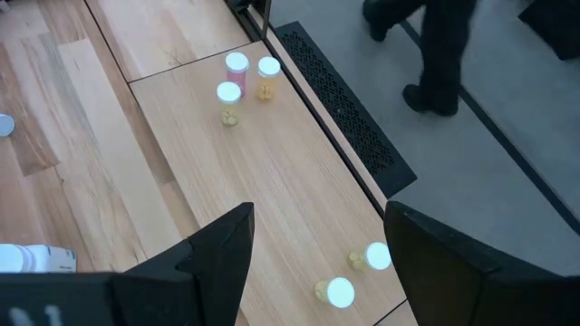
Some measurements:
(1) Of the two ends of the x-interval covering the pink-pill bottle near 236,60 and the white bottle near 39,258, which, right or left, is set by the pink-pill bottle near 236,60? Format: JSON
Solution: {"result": "right"}
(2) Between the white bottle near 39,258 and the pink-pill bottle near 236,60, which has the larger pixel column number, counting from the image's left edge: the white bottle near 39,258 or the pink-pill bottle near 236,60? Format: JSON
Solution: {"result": "the pink-pill bottle"}
